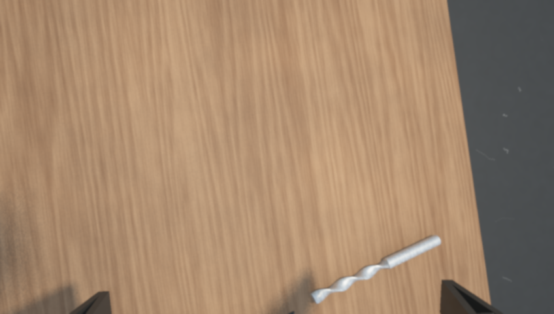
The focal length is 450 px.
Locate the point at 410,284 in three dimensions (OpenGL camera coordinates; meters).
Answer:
(0.075, -0.071, -0.254)

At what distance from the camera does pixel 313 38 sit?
0.241 meters

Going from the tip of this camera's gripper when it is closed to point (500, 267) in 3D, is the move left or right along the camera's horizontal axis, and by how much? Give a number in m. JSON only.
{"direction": "right", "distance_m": 0.138}

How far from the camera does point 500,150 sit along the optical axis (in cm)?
28.5

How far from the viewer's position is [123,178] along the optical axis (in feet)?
0.669

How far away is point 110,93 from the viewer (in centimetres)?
20.4

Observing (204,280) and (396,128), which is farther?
(396,128)

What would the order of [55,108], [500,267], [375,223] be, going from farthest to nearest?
1. [500,267]
2. [375,223]
3. [55,108]

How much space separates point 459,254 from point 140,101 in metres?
0.197

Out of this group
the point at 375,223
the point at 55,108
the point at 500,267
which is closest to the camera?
the point at 55,108

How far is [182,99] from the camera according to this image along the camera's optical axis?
0.215 meters

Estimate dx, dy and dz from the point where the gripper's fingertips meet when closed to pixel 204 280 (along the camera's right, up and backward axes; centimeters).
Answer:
(-3.4, -1.0, -6.3)

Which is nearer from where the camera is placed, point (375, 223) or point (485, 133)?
point (375, 223)

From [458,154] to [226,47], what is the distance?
15.0 centimetres

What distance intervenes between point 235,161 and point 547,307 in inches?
8.91

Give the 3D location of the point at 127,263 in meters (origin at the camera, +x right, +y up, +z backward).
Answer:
(-0.067, -0.048, -0.203)

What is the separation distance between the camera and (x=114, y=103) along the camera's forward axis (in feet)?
0.670

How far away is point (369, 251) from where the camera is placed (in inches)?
9.67

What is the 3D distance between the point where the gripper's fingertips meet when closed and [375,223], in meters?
0.111

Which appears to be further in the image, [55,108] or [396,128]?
[396,128]

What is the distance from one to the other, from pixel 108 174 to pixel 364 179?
0.130m

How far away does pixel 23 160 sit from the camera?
0.625 feet

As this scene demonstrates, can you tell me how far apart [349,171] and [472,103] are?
0.097 m

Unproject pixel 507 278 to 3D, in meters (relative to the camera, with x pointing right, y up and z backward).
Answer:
(0.143, -0.075, -0.282)

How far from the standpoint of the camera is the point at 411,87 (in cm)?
26.1

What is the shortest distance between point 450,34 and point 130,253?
0.217 m
